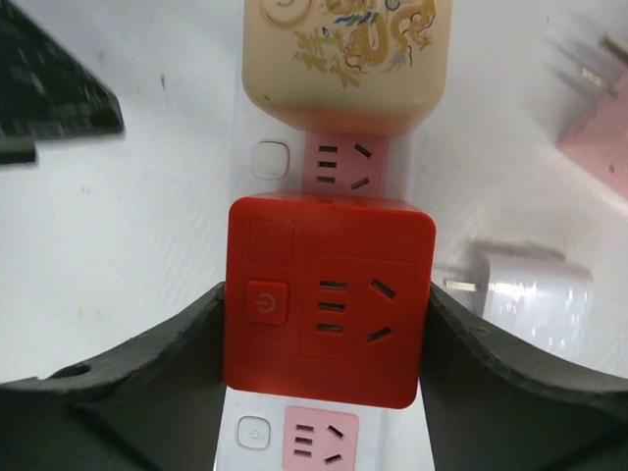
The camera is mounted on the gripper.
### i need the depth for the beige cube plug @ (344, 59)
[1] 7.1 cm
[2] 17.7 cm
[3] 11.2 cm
3

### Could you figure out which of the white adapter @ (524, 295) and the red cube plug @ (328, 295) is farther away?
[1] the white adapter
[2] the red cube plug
1

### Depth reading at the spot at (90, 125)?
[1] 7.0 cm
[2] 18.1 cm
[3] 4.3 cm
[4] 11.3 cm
4

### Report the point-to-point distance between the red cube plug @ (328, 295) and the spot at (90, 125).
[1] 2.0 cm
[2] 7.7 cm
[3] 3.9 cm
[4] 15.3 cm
2

